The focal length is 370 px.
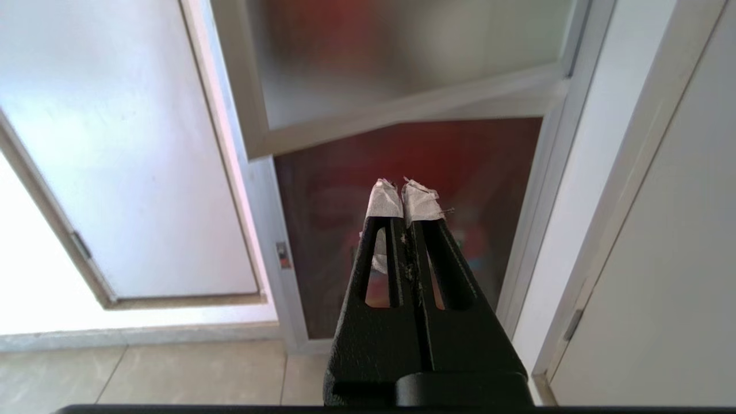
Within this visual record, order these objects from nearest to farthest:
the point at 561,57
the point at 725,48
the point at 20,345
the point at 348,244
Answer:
the point at 725,48 < the point at 561,57 < the point at 348,244 < the point at 20,345

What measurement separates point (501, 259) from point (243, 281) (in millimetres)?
817

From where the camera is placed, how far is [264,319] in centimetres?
130.4

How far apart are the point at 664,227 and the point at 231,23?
68.6cm

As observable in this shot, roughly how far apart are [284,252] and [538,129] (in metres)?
0.621

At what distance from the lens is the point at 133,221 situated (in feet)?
3.554

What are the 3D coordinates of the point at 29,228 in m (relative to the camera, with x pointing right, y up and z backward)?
(-0.955, -0.059, -1.053)

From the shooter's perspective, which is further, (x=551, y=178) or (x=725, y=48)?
(x=551, y=178)

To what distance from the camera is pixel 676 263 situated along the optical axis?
0.567 meters

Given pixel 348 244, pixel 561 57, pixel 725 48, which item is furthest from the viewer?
pixel 348 244

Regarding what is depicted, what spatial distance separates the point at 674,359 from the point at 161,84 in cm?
114.6

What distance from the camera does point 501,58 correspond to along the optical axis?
580mm

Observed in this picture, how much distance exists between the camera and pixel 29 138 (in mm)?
930

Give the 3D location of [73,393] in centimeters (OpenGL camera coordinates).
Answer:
(-94.3, -60.0, -119.6)

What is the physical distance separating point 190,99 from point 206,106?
3.9cm

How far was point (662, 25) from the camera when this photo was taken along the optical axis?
522 millimetres

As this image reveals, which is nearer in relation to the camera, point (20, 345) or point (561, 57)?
point (561, 57)

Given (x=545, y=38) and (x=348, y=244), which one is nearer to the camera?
(x=545, y=38)

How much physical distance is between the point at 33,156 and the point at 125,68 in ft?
1.246

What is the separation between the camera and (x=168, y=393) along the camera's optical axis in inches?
46.62

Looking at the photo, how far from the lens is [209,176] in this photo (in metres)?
1.010

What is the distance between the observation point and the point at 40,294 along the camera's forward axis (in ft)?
3.943

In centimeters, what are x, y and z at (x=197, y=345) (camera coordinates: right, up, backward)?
(-59.8, -49.0, -132.1)
